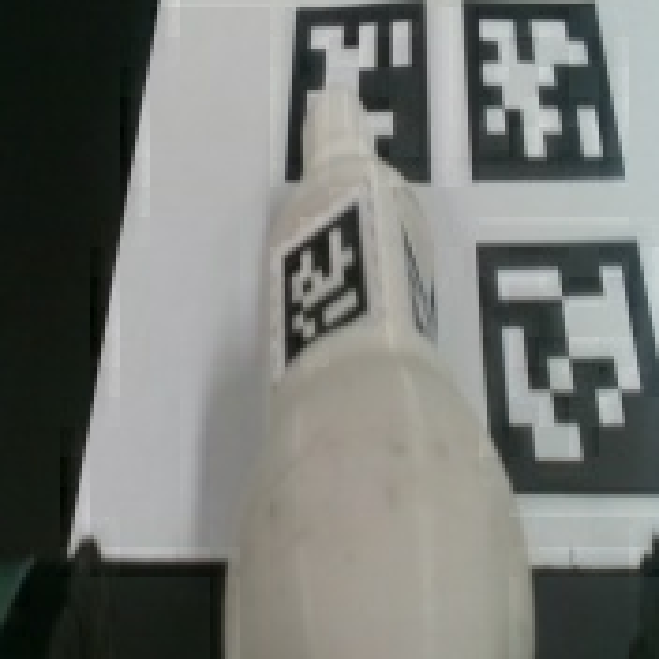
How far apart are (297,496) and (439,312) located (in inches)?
3.42

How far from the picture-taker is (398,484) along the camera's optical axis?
9.6 centimetres

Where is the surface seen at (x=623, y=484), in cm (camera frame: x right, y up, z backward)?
(7.7, -2.3, -15.4)

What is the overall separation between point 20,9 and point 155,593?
15.4cm

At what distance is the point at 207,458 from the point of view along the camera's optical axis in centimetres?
16.4

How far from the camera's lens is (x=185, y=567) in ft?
0.505

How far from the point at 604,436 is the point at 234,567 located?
105 millimetres

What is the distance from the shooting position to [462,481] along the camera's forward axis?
3.88 inches

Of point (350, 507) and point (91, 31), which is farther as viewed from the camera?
point (91, 31)

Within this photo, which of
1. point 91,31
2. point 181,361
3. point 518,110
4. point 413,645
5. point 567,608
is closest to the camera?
point 413,645

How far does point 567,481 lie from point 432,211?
6.2 centimetres

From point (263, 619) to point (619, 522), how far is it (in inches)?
3.94

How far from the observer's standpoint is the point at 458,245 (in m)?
0.182

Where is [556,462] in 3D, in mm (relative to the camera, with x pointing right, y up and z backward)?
(60, -20, -157)

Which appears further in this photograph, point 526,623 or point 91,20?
point 91,20

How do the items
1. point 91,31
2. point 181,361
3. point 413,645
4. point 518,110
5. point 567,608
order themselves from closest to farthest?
point 413,645 < point 567,608 < point 181,361 < point 518,110 < point 91,31

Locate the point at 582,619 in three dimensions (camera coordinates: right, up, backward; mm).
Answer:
(62, -40, -144)

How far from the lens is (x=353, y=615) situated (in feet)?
0.300

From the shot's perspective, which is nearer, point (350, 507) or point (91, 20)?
point (350, 507)

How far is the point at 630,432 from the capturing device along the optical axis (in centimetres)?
15.9

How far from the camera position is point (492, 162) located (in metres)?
0.192

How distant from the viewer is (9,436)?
170 millimetres

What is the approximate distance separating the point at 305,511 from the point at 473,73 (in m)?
0.139
